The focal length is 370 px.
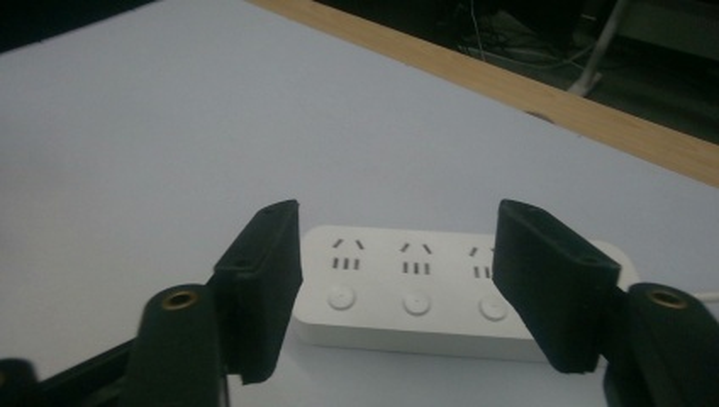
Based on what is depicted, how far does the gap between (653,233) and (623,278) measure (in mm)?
94

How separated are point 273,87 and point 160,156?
5.59 inches

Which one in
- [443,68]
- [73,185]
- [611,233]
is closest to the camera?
[611,233]

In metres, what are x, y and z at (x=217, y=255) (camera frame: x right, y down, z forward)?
(-0.101, 0.037, 0.264)

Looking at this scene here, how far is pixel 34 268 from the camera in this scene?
0.258 meters

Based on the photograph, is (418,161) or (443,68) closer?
(418,161)

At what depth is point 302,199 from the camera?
0.298m

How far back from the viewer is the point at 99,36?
496 mm

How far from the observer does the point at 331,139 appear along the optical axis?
34.7cm

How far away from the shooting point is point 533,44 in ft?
5.550

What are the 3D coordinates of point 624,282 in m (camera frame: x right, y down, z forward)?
(0.153, 0.046, 0.210)

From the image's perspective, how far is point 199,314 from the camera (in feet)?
0.208

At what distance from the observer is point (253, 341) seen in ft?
0.242

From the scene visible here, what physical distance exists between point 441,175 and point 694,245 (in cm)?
18.8

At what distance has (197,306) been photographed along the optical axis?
0.065 m

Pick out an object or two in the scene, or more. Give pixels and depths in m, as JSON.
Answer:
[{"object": "round button", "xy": [416, 302], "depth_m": 0.204}]

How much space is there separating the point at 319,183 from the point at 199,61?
265mm

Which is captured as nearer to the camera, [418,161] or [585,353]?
[585,353]
